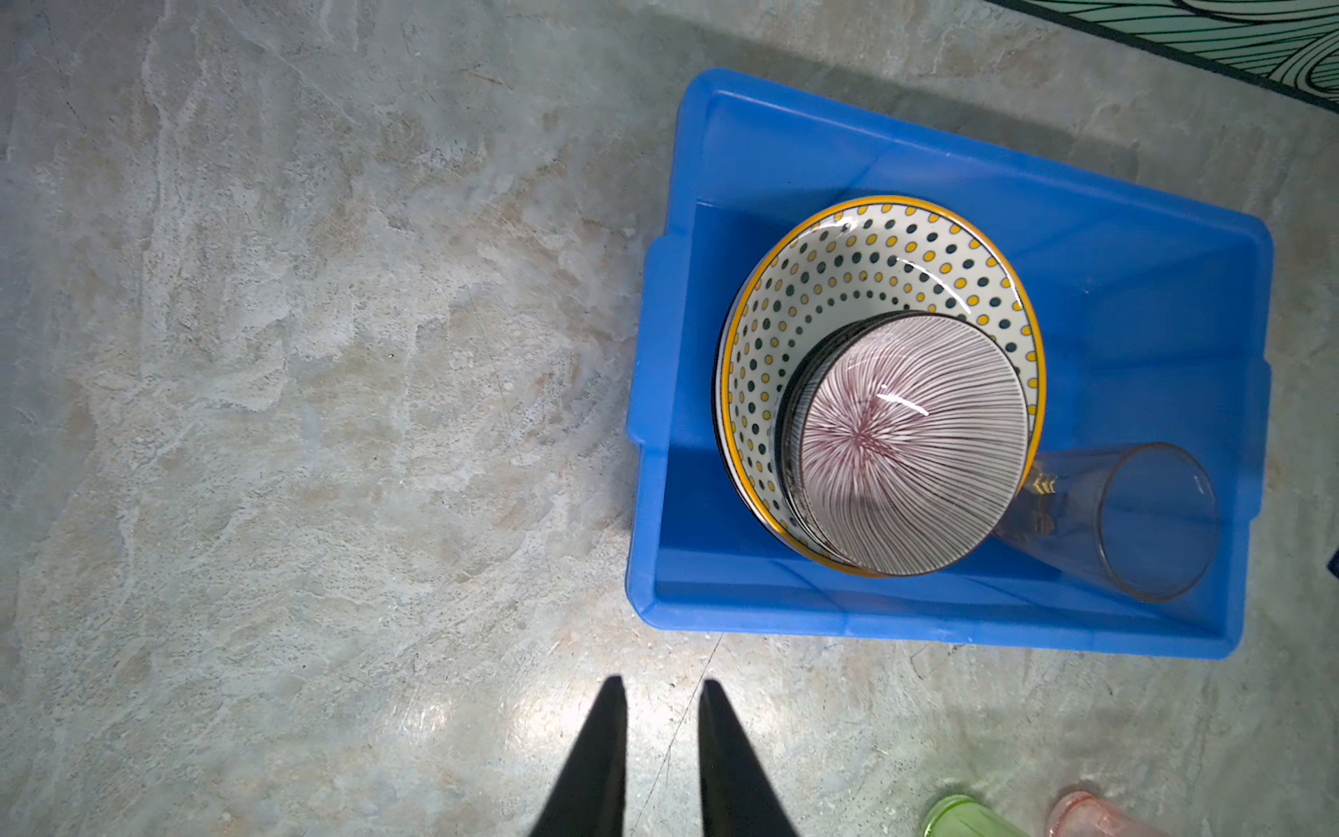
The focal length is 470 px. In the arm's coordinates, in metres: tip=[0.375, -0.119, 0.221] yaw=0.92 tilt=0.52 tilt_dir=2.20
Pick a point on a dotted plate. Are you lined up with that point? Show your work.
Dotted plate: pixel (886, 254)
Where the gripper would land: (600, 527)
Error right in the picture ≈ 0.172 m
Error up in the picture ≈ 0.159 m
Picture right, in the arm's axes = (cos(yaw), sin(yaw)) = (cos(0.92), sin(0.92)) = (0.606, 0.796)
Picture up, in the arm's axes = (-sin(yaw), cos(yaw)) = (-0.796, 0.606)
Move = error right × picture right + error up × picture up = 0.172 × (0.606, 0.796) + 0.159 × (-0.796, 0.606) = (-0.022, 0.233) m
New position = tip + move = (0.375, -0.119) + (-0.022, 0.233) = (0.353, 0.114) m
Distance to move = √((-0.022)² + 0.233²) = 0.234 m
Lined up (within 0.02 m)? 0.234 ≥ 0.02, so no
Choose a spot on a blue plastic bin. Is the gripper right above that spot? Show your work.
Blue plastic bin: pixel (1141, 268)
Where the gripper would land: (600, 527)
Error right in the picture ≈ 0.367 m
Error up in the picture ≈ 0.161 m
Picture right, in the arm's axes = (cos(yaw), sin(yaw)) = (cos(0.92), sin(0.92)) = (0.606, 0.796)
Picture up, in the arm's axes = (-sin(yaw), cos(yaw)) = (-0.796, 0.606)
Move = error right × picture right + error up × picture up = 0.367 × (0.606, 0.796) + 0.161 × (-0.796, 0.606) = (0.094, 0.390) m
New position = tip + move = (0.375, -0.119) + (0.094, 0.390) = (0.469, 0.271) m
Distance to move = √(0.094² + 0.390²) = 0.401 m
Lined up (within 0.02 m)? 0.401 ≥ 0.02, so no
